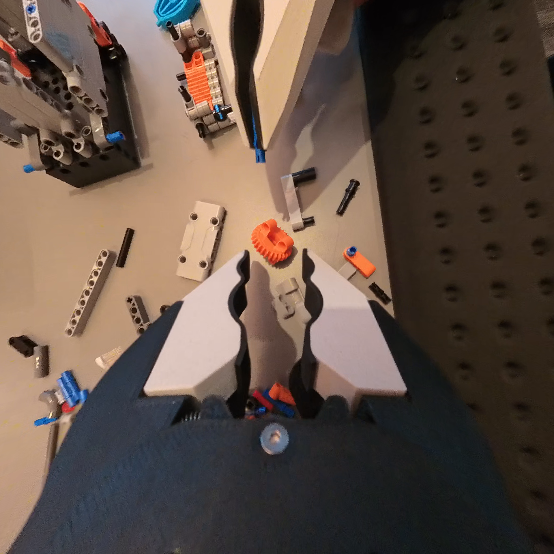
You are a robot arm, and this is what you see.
how far between the grey flat panel at [200, 241] and the blue pin at [260, 155]
Answer in a sentence.
=> distance from the grey flat panel at [200, 241] to the blue pin at [260, 155] is roughly 8.1 centimeters
what is distance of the long grey beam at [90, 292] to the camera
Answer in a sentence.
=> The camera's distance to the long grey beam at [90, 292] comes out to 17.5 centimeters.
dist the dark perforated mat at [464, 209] to the long grey beam at [90, 292]? Answer in a sentence.
=> As the crow flies, the dark perforated mat at [464, 209] to the long grey beam at [90, 292] is 25.8 centimeters.
Distance of the orange toothed gear at [271, 244] relative to the surface at [310, 271]? Answer in a sentence.
=> The distance separating the surface at [310, 271] and the orange toothed gear at [271, 244] is roughly 4.1 centimeters.
What depth does the camera see the blue pin at [260, 155] at? Answer in a sentence.
=> In this image, the depth of the blue pin at [260, 155] is roughly 11.0 centimeters.
Can you tell me which is farther away, the grey flat panel at [200, 241] or the dark perforated mat at [464, 209]? Answer in a sentence.
=> For the grey flat panel at [200, 241] versus the dark perforated mat at [464, 209], the deeper object is the grey flat panel.
